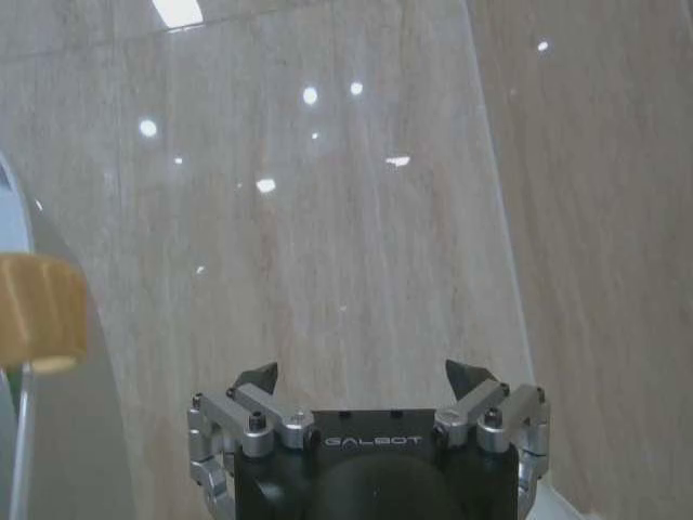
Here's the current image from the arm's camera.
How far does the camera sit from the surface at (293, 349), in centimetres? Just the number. 40.1
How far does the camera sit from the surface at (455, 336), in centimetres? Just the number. 39.7
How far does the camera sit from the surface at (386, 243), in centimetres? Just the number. 41.8
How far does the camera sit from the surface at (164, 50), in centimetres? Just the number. 47.8
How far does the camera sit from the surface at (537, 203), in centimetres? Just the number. 35.9
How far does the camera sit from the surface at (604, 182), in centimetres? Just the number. 27.0
